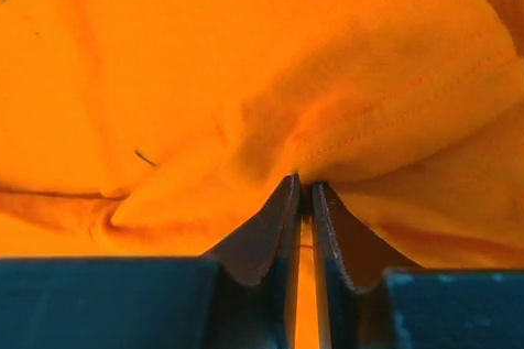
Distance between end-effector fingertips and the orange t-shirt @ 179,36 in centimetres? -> 7.0
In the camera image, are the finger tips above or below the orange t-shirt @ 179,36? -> below
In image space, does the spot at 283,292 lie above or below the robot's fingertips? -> below
